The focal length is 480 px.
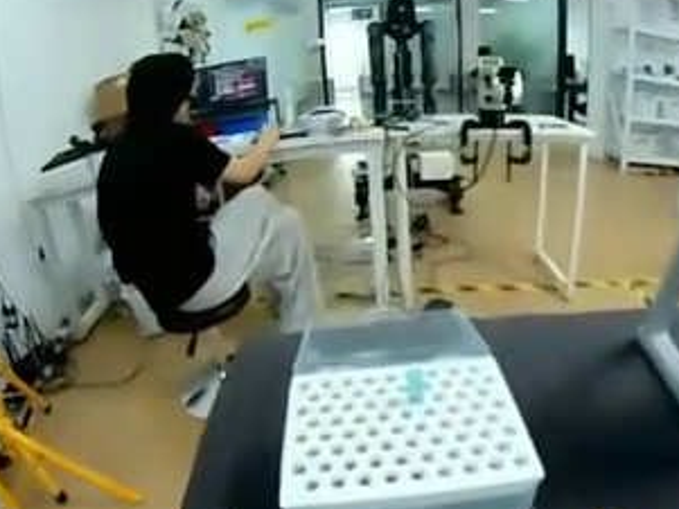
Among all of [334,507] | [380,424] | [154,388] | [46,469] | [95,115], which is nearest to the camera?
[334,507]

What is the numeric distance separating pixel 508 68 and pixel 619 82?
341.8 centimetres

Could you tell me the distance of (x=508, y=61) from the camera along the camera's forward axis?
525.0 cm

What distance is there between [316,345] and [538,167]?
13.505 ft

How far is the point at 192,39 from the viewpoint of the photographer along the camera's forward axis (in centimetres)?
419.3

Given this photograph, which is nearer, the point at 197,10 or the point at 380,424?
the point at 380,424

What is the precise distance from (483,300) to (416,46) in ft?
5.94

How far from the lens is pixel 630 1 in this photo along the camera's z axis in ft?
11.55

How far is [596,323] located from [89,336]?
2.32m

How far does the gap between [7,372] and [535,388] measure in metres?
1.76

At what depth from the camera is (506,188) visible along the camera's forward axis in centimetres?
350.5

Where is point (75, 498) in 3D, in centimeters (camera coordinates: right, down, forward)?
(-87.0, 70.4, 120.4)

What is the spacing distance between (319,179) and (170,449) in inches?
122.43

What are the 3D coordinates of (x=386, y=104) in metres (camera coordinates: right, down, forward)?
(0.277, -0.982, 3.004)

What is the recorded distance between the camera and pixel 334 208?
11.013 feet

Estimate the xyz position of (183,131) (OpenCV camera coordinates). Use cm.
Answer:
(-45.8, -37.2, 132.9)

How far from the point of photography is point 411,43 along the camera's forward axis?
2876 mm

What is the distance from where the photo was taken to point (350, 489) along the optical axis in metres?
0.20

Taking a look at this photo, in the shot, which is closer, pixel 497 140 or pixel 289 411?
pixel 289 411

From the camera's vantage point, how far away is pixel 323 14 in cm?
527.0

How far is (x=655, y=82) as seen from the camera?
11.935 ft

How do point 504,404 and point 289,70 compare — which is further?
point 289,70

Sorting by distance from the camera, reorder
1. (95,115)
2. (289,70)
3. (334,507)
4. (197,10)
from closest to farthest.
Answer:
(334,507)
(95,115)
(197,10)
(289,70)
